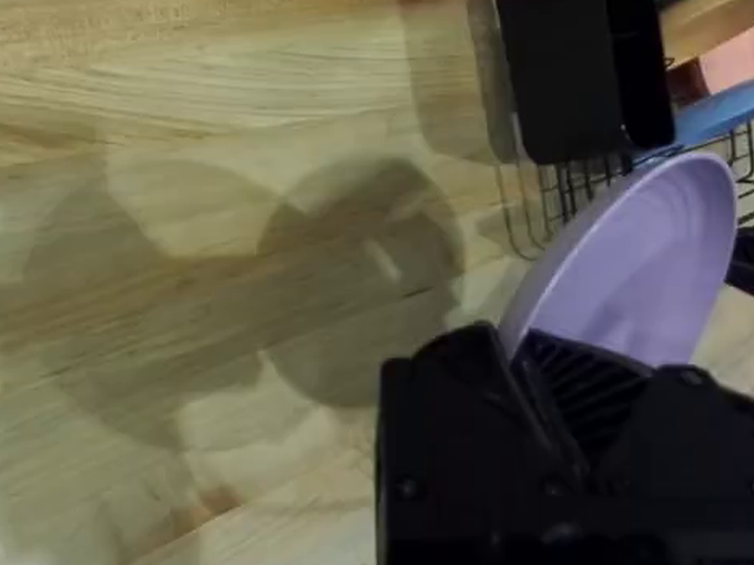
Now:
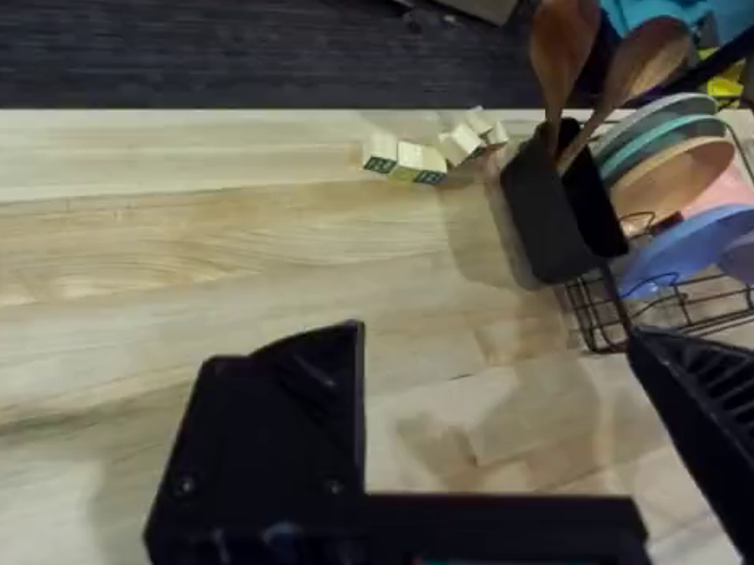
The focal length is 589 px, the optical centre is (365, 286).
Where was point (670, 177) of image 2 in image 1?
[715, 14]
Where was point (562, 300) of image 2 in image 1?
[544, 175]
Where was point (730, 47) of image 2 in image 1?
out of view
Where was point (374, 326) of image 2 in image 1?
[302, 229]
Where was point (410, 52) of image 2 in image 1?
out of view
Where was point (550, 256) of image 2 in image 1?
[560, 132]
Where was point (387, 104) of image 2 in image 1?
out of view
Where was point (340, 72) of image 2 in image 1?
out of view
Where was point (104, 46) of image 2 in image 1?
out of view
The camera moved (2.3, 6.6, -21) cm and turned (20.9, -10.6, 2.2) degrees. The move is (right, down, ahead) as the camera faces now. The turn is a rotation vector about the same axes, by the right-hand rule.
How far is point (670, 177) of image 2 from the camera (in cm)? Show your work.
In image 1: (715, 14)
Lens distortion: small
Corrected for the turn = (715, 14) rotated by (-20.9, 10.6, -2.2) degrees = (827, 213)
Parallax in x = 827 - 670 = 157 px
Pixels from centre = 827 - 365 = 462 px
Depth = (focal length * move right - pixels from centre * move ahead) / parallax = (589 * 2.3 - 462 * (-21)) / 157 = (1354.7 - (-9702)) / 157 = 11056.7 / 157 = 70.4 cm
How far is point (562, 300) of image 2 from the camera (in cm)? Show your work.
In image 1: (544, 175)
Lens distortion: small
Corrected for the turn = (544, 175) rotated by (-20.9, 10.6, -2.2) degrees = (671, 383)
Parallax in x = 671 - 562 = 109 px
Pixels from centre = 671 - 365 = 306 px
Depth = (focal length * move right - pixels from centre * move ahead) / parallax = (589 * 2.3 - 306 * (-21)) / 109 = (1354.7 - (-6426)) / 109 = 7780.7 / 109 = 71.4 cm
